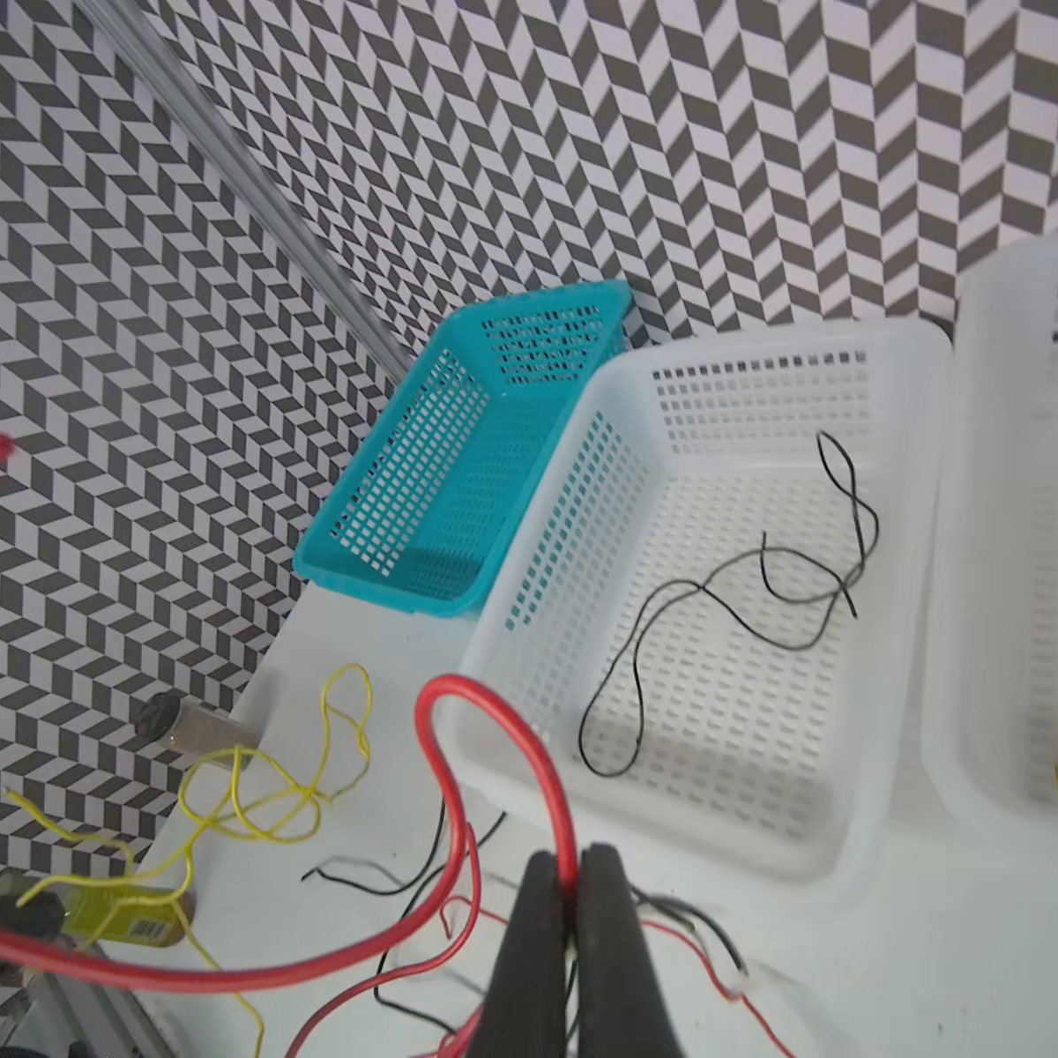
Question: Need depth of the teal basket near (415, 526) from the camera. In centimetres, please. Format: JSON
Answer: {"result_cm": 69.4}

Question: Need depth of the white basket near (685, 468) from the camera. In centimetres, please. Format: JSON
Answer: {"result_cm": 54.6}

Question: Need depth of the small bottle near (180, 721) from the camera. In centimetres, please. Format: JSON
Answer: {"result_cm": 56.6}

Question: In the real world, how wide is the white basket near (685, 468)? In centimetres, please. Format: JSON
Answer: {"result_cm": 25.7}

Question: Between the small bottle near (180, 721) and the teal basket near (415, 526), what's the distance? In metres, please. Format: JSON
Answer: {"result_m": 0.298}

